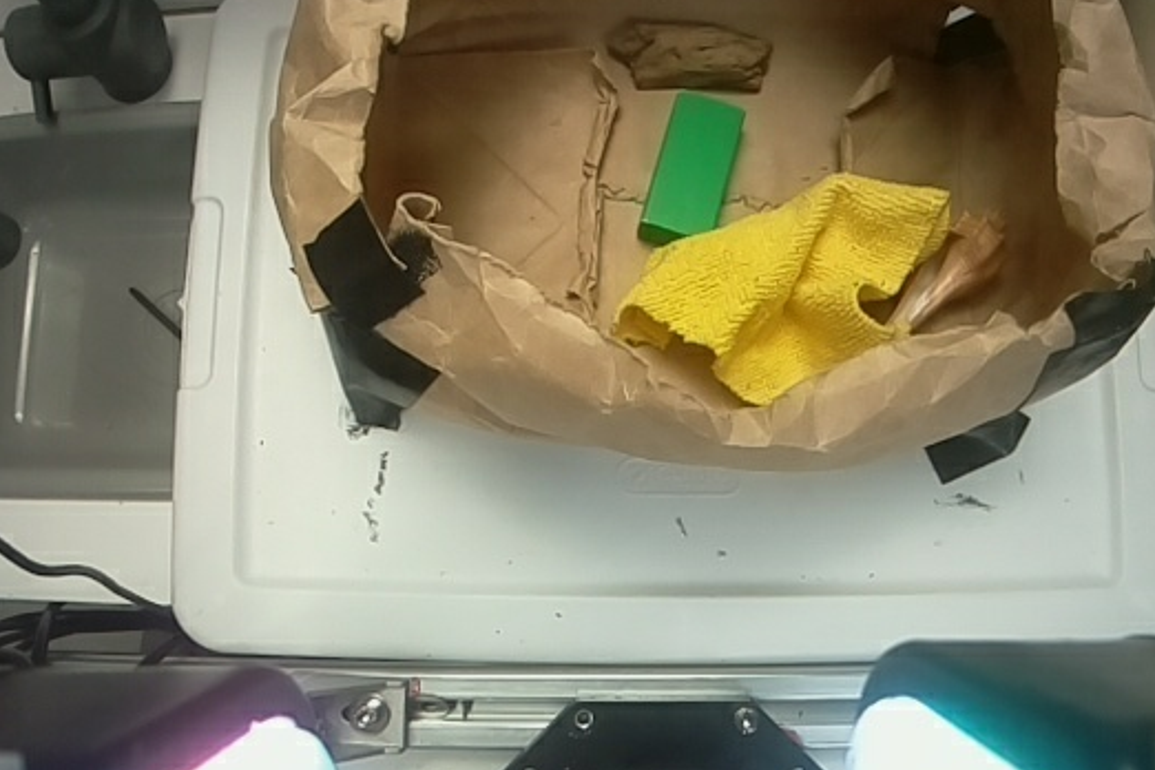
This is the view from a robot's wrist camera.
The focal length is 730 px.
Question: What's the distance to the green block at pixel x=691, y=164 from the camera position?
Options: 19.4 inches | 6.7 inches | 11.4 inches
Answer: 11.4 inches

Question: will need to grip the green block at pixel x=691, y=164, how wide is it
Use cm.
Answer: 2.9 centimetres

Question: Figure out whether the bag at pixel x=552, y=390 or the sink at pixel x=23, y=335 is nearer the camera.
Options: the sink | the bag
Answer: the bag

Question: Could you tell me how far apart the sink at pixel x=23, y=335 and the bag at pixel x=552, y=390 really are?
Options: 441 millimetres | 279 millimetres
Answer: 279 millimetres

